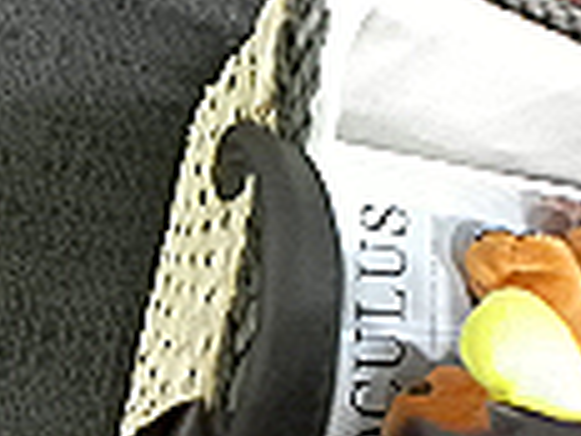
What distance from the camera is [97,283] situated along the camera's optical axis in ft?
0.843

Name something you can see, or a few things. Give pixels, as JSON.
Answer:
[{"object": "basket", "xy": [202, 268]}]

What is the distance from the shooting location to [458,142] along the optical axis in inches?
8.89

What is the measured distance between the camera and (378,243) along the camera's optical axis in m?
0.218

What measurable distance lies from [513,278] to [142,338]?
0.198 metres

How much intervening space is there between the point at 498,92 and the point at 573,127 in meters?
0.049

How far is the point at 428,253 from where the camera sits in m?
0.225

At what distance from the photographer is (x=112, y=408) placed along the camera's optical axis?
0.834 ft

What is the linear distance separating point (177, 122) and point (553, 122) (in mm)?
205

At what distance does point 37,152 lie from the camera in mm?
250

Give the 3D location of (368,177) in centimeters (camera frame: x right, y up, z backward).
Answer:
(3.7, 1.9, -22.1)

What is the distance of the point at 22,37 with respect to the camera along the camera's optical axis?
0.828ft

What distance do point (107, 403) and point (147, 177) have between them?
0.136 metres

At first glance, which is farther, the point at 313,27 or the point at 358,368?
the point at 358,368

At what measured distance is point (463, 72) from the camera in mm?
185

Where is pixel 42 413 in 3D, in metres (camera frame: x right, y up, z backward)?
(-0.139, -0.110, -0.239)

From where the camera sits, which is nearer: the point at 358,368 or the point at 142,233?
the point at 358,368
